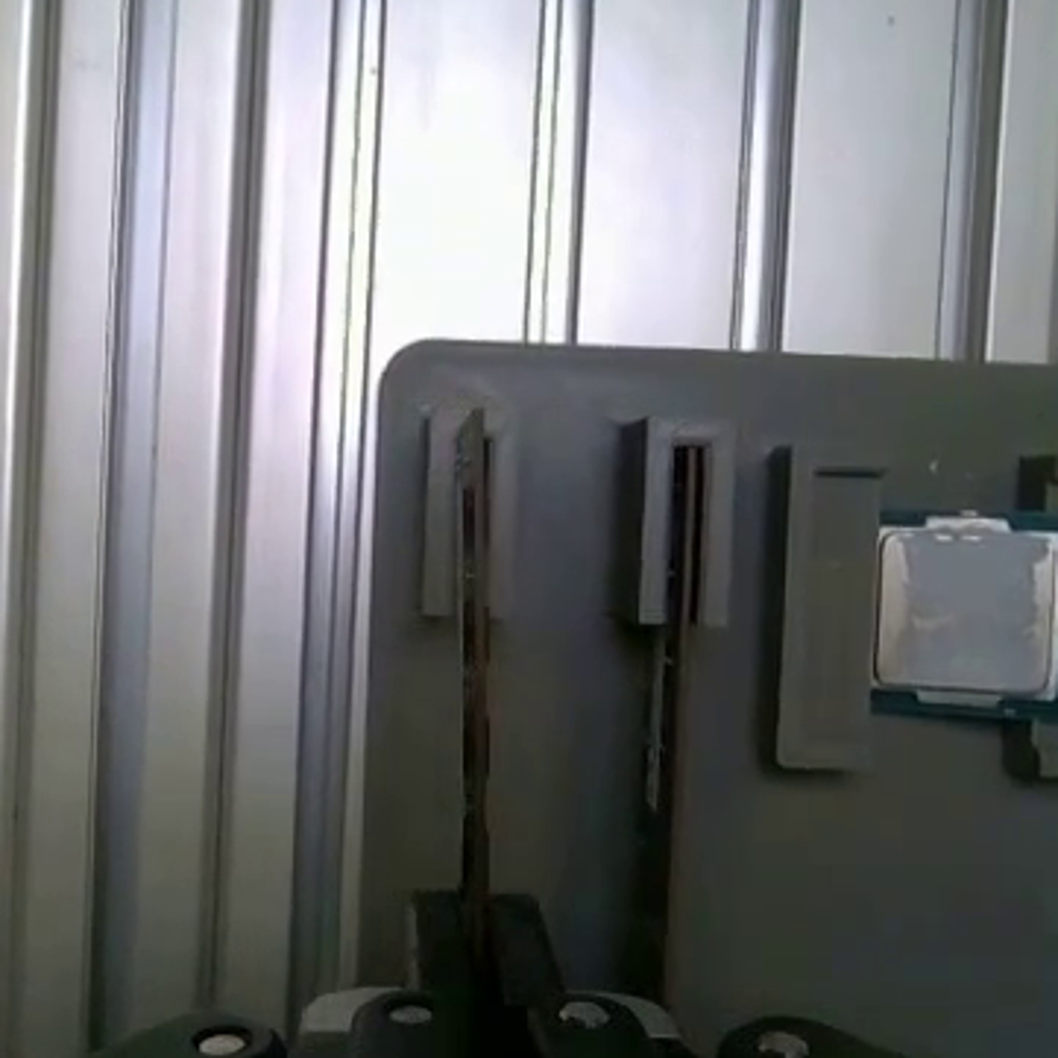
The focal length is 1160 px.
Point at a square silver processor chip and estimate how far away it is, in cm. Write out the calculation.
Position in the image: (977, 619)
Edges: (973, 712), (977, 516)
Span in pixels = √((977 - 973)² + (712 - 516)²) = 196 px
Actual span ≈ 3.5 cm
Depth = focal length × actual span / span in pixels = 1160 × 3.5 / 196 = 20.7 cm
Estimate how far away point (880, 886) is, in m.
0.215
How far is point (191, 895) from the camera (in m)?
0.222
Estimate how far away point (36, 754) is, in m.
0.221
